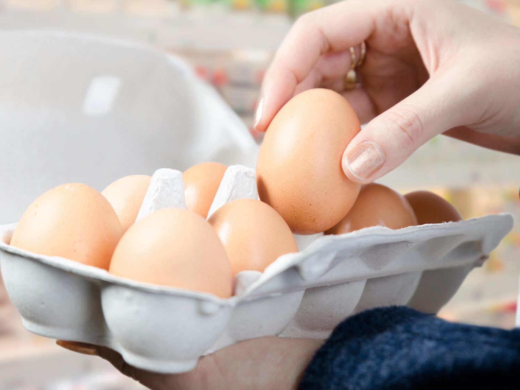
The depth of the spot at <86, 290> is 280 mm.
The depth of the cardboard egg carton tray at <255, 299> is 286 mm.
The depth of the spot at <342, 160> is 332 mm.
The depth of the spot at <424, 125> is 345 mm.
The depth of the spot at <8, 163> is 410 mm.
The vector from the spot at <424, 125> to the cardboard egg carton tray at <255, 299> has a length of 122 mm.
The actual distance between the spot at <86, 290> and the spot at <342, 160> is close to 126 mm.
